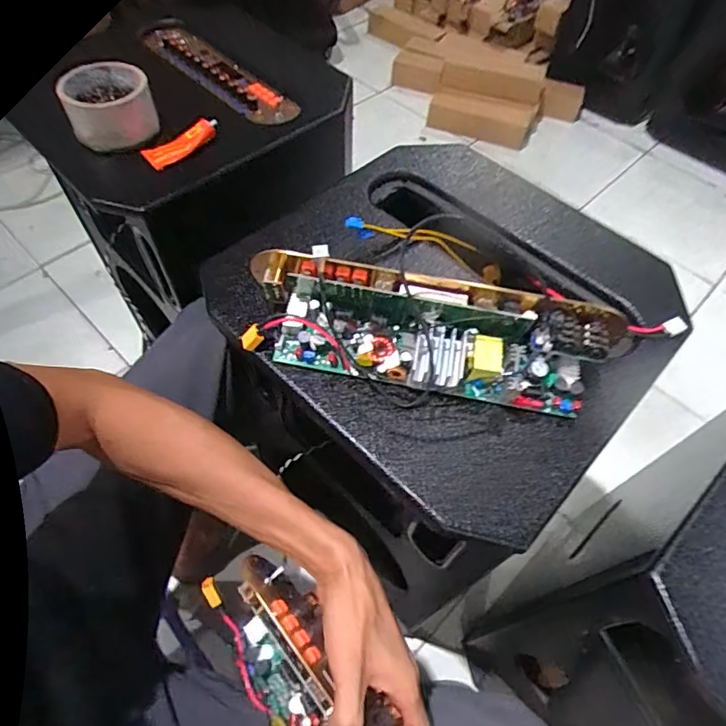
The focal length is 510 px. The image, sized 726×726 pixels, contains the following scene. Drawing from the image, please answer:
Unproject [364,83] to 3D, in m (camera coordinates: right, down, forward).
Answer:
(0.005, -0.857, 1.558)

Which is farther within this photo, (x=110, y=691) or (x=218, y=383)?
(x=218, y=383)

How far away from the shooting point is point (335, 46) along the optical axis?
1620 mm

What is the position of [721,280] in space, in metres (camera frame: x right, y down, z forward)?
(0.899, -0.207, 1.278)

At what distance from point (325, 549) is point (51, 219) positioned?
1.12 m

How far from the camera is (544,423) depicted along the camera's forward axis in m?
0.39

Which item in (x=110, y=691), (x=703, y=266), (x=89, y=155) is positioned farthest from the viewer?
(x=703, y=266)

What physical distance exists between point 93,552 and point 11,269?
986 mm

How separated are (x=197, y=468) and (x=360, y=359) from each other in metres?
0.15

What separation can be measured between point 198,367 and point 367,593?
33.3 cm

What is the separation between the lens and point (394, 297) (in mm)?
396

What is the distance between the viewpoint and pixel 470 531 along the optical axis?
350mm

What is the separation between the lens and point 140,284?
766 millimetres

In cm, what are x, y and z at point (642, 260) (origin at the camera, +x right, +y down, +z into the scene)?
(27.0, -9.9, 49.2)

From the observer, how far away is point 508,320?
384 millimetres

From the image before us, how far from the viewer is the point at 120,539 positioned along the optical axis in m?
0.49

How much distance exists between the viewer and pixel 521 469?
37.2cm

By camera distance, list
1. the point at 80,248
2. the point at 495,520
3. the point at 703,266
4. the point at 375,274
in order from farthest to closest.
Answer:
the point at 703,266
the point at 80,248
the point at 375,274
the point at 495,520

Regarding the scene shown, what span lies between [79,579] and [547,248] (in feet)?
1.77

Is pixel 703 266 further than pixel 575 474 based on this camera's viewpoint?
Yes

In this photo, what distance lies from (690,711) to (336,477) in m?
0.40

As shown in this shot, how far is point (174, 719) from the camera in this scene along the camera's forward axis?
1.390 feet
